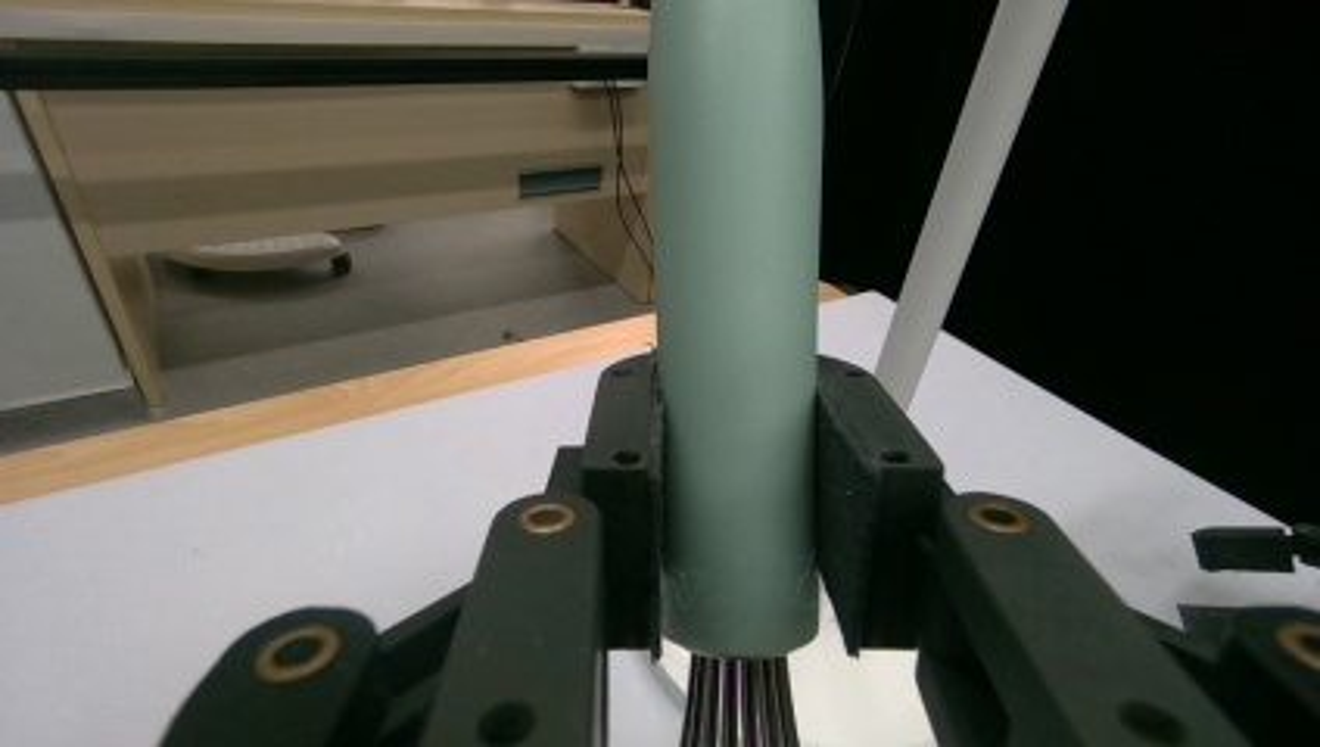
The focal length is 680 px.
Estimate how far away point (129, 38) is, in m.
1.04
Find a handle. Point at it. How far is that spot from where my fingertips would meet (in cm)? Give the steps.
Where the fingertips would meet: pixel (718, 418), depth ≈ 11.4 cm
Handle: pixel (736, 312), depth ≈ 8.9 cm
Ahead = object depth - fingertip depth = 8.9 - 11.4 = -2.5 cm
Right of the fingertips ≈ 0.0 cm
Down from the fingertips ≈ -1.6 cm
Distance = sqrt(ahead^2 + right^2 + down^2) = sqrt((-2.5)^2 + 0.0^2 + (-1.6)^2) = 3.0 cm
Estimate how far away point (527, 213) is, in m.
2.37
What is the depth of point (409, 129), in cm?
137.1
